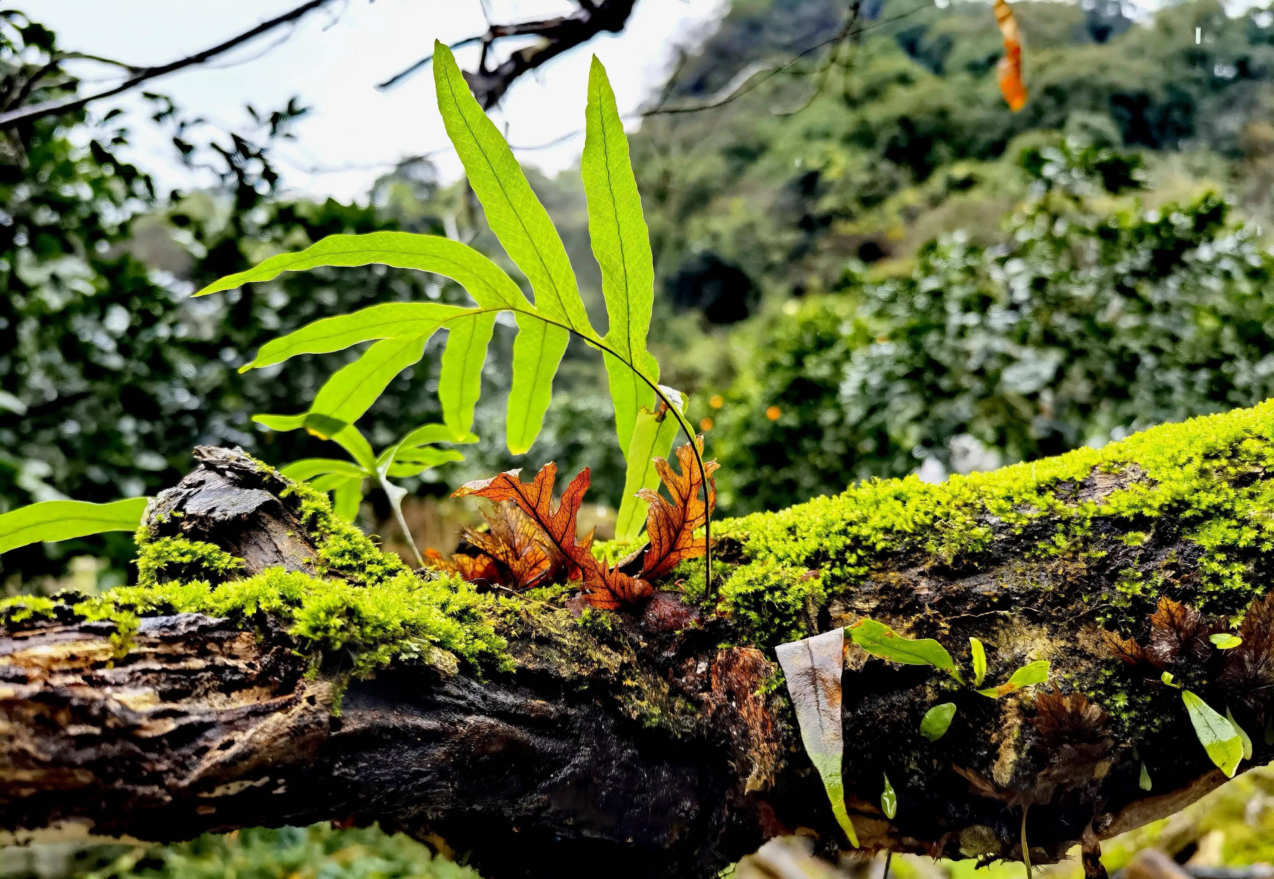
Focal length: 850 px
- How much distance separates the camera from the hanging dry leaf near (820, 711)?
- 24.1 cm
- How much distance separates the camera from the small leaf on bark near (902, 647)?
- 24.7 cm
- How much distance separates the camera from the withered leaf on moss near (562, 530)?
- 29.0 cm
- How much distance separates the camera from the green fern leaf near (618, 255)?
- 28.6 cm
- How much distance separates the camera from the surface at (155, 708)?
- 19.2 cm
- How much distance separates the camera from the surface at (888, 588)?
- 28.1 cm
